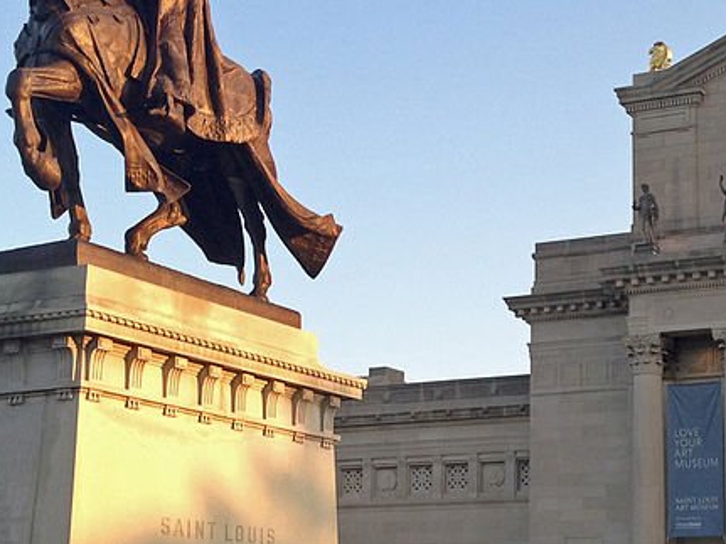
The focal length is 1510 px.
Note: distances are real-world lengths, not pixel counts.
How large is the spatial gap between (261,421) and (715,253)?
30.1 meters

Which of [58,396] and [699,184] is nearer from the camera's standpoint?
[58,396]

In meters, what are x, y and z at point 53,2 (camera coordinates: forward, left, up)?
(16.03, 3.13, 2.75)

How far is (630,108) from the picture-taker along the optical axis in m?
50.3

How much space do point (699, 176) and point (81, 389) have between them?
121ft

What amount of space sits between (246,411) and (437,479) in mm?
37993

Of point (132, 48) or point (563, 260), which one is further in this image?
point (563, 260)

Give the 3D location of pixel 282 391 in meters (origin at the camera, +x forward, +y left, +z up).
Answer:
(17.14, 0.89, -1.35)

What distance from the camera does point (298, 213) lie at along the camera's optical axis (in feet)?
60.5

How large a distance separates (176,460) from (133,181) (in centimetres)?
319

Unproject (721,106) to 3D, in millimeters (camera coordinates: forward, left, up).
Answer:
(48576, -11739, 5441)

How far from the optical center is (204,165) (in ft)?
59.9

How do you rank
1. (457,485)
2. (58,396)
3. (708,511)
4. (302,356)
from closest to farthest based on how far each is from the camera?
1. (58,396)
2. (302,356)
3. (708,511)
4. (457,485)

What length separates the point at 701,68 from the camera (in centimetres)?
4903

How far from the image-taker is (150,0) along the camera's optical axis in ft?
55.9

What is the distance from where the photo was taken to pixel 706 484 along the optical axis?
4418 cm

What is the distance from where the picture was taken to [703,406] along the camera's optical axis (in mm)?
44773

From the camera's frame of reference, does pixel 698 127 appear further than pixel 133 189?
Yes

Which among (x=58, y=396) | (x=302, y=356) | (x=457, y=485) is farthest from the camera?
(x=457, y=485)

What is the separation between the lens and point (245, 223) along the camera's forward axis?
60.3ft

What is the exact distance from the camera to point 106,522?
14296 millimetres

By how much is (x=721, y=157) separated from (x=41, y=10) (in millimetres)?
35359

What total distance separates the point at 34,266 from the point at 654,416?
32670 mm
